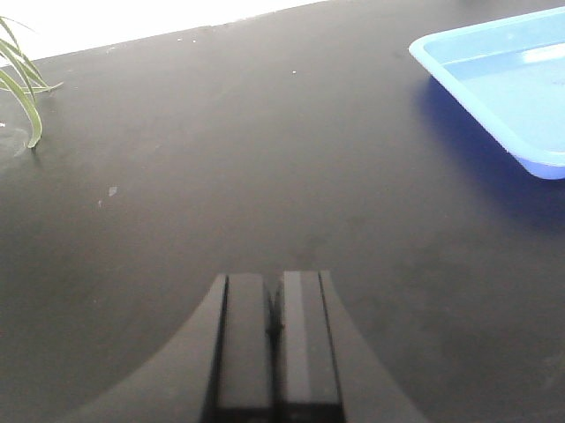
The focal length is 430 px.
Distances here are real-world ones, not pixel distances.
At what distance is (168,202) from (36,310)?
5.00 inches

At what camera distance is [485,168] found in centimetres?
33.0

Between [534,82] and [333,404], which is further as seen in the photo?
[534,82]

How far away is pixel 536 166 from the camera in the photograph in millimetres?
296

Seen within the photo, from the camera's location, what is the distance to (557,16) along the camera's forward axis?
0.464 meters

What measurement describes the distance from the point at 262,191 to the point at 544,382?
22.7 cm

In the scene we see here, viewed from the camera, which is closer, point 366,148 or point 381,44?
point 366,148

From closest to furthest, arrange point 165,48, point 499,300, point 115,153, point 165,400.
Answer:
point 165,400
point 499,300
point 115,153
point 165,48

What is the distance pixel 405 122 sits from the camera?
40.2 cm

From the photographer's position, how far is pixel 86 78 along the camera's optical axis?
0.671m

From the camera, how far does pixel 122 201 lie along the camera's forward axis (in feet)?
1.278

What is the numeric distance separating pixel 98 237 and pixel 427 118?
307mm

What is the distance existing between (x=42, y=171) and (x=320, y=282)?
17.43 inches

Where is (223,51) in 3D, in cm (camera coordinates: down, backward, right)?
(-21.6, -66.2, -7.8)

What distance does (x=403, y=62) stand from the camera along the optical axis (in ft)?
1.666

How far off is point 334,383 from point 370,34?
1.965 ft

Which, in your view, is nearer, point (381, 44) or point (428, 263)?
point (428, 263)

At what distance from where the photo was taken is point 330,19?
687mm

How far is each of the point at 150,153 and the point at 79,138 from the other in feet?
0.389

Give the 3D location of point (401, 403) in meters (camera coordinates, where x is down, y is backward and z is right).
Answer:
(0.033, -0.068, 0.020)

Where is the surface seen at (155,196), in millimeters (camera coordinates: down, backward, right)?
(3, -386, -106)

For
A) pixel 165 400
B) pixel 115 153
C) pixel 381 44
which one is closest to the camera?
pixel 165 400

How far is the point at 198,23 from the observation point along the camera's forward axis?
0.795 m
